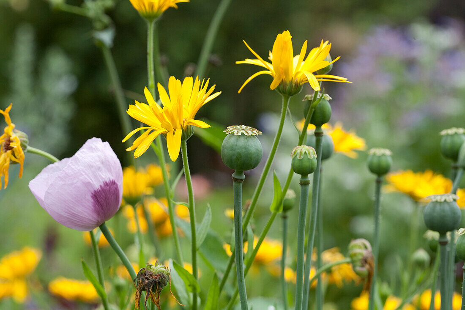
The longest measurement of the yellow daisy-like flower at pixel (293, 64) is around 7.9 cm.
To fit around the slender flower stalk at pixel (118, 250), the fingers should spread 0.5 cm.
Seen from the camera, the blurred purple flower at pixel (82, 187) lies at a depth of 45.0 cm.
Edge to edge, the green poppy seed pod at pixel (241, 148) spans 3.1 cm.
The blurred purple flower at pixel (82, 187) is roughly 6.2 cm across.
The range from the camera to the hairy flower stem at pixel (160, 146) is 53.6 cm.
